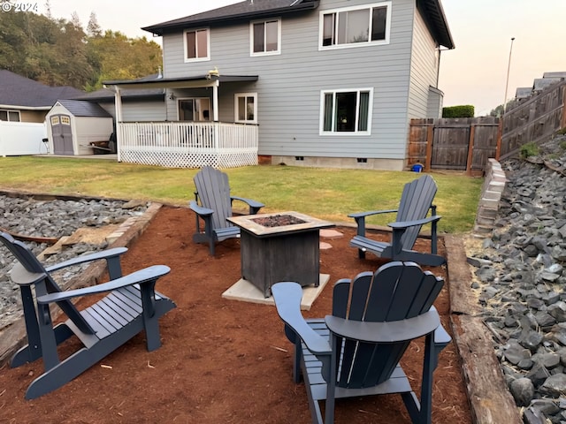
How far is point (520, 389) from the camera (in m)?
1.830
